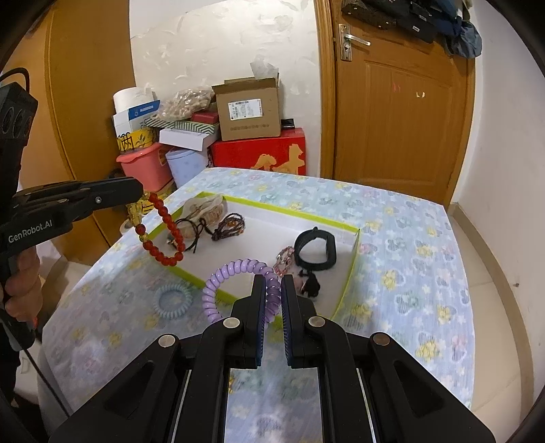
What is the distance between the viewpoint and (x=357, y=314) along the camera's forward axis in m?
0.200

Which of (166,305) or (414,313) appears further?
(166,305)

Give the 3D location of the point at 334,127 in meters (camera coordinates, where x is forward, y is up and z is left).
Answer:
(0.865, 0.472, -0.294)

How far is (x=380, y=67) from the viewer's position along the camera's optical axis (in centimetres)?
61.8

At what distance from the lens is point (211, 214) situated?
1.044ft

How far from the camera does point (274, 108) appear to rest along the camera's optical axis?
2.359 feet

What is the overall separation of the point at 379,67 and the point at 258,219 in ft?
2.928

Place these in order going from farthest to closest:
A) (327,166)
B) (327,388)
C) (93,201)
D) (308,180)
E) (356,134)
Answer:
(327,166) → (356,134) → (308,180) → (93,201) → (327,388)

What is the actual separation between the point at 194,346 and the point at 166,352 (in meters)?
0.013

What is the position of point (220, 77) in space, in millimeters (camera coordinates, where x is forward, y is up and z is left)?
(764, 697, 232)

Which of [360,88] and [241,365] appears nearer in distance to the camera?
[241,365]

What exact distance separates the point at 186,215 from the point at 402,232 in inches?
13.64

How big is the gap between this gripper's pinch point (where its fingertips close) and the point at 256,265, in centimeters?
1.8

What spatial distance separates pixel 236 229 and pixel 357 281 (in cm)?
18.8

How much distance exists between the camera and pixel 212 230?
312 mm

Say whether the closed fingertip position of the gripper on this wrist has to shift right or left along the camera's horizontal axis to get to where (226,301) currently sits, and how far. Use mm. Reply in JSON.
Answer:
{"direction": "left", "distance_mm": 50}

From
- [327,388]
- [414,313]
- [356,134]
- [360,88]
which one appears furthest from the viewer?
[356,134]

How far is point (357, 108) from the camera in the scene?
30.33 inches

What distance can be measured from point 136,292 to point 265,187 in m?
0.308

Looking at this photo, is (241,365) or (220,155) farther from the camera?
(220,155)

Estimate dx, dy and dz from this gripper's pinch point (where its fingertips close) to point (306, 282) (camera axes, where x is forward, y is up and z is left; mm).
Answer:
(95, -23, -38)

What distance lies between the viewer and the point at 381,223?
1.019 ft

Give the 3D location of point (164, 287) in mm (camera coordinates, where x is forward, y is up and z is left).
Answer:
(240, -76, 139)

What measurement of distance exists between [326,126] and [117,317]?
100.1cm

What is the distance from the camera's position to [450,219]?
1.029 meters

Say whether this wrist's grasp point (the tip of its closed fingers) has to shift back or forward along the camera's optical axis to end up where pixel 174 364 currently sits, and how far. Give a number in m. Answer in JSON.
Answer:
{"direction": "back", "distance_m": 0.072}

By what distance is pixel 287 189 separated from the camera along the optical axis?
406mm
